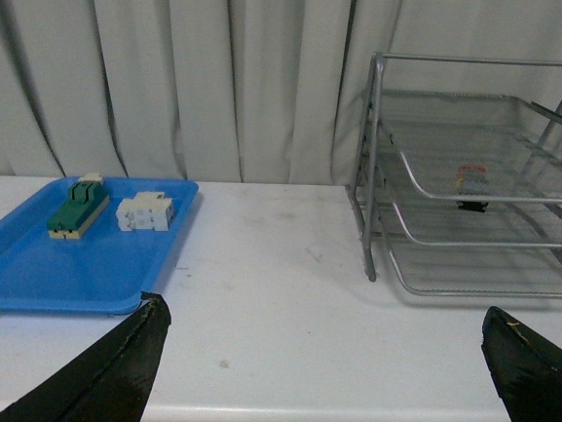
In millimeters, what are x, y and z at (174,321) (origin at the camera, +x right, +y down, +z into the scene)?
(-122, 126, 443)

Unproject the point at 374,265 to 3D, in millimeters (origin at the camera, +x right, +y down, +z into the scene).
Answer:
(130, 76, 538)

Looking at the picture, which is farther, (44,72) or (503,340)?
(44,72)

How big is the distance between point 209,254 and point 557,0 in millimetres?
634

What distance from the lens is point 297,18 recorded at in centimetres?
60.1

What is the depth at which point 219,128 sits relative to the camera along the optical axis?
690 millimetres

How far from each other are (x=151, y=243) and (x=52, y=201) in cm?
22.6

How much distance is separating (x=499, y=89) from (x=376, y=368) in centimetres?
51.5

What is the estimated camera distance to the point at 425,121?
26.37 inches

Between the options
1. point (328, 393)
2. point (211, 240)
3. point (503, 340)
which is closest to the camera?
point (503, 340)

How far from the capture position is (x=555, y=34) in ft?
1.97

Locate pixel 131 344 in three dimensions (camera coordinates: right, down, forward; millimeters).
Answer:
(-31, 28, 80)

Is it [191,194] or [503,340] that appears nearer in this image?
[503,340]

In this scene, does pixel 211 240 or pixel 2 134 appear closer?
pixel 211 240

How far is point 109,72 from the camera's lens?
63.7 centimetres

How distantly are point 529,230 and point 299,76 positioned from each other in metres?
0.44

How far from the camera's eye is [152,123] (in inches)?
26.91

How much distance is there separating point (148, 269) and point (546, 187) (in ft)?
1.83

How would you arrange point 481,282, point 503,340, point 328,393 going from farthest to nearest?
point 481,282 > point 328,393 > point 503,340

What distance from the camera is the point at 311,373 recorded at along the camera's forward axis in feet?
1.26

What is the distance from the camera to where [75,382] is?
68mm

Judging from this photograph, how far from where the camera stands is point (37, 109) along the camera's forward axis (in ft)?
2.26
